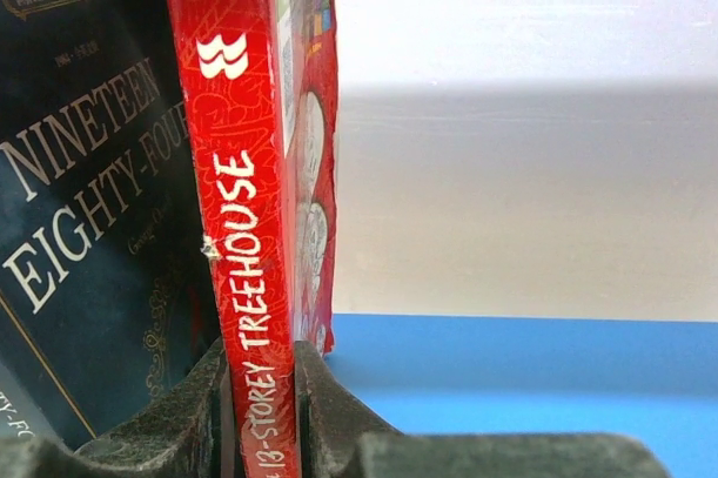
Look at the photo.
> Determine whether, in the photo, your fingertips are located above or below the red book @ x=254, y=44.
Below
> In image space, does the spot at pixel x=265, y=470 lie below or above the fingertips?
Below
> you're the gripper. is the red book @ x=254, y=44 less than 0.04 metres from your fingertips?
No
